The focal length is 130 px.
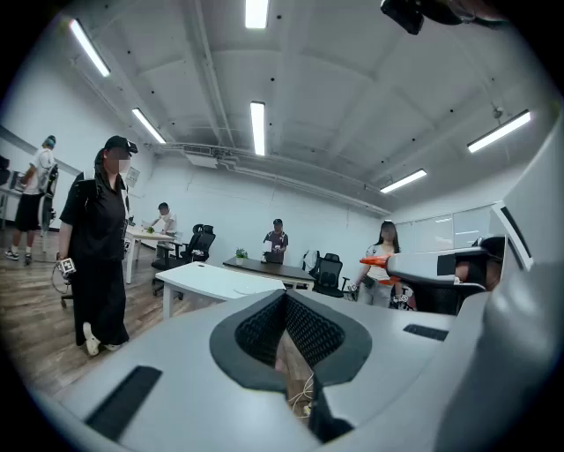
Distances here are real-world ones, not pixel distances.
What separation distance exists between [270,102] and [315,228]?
3.16 meters

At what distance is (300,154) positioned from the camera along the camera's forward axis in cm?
345.8

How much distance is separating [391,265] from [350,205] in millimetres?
4373

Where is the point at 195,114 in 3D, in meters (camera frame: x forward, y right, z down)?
(2.071, -1.902, -2.406)

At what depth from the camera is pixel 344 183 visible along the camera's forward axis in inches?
152.80

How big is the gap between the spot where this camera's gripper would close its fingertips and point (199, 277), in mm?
978

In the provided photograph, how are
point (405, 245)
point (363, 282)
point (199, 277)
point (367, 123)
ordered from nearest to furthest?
1. point (199, 277)
2. point (363, 282)
3. point (367, 123)
4. point (405, 245)

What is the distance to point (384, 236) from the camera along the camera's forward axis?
4.226 feet

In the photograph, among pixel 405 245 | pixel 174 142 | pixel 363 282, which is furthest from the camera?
pixel 405 245

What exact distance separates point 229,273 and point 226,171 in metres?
3.34

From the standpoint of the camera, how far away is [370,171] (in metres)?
3.39

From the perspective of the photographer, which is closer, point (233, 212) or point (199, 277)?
point (199, 277)

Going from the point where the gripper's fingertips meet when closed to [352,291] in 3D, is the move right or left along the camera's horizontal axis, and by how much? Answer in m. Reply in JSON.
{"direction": "right", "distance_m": 0.758}

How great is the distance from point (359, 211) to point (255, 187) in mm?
3349

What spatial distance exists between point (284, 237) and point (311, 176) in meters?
2.22

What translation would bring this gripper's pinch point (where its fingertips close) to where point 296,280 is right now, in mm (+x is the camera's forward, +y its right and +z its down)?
(1457, 158, 624)

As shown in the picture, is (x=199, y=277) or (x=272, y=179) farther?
(x=272, y=179)

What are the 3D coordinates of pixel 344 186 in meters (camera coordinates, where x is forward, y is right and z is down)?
(3.885, 1.915, -1.212)

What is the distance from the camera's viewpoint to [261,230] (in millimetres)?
3461

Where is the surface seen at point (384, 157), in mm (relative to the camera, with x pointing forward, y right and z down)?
(2683, 2573, -1718)

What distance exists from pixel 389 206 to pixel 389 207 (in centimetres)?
3.4

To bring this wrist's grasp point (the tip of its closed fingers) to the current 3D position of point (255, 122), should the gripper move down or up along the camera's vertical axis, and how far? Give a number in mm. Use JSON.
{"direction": "up", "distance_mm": 1597}

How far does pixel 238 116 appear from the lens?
2283 mm

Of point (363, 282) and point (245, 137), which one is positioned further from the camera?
point (245, 137)

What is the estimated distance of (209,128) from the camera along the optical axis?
253.4 cm

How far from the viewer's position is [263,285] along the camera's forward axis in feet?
3.39

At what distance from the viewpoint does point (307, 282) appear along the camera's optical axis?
1.58 m
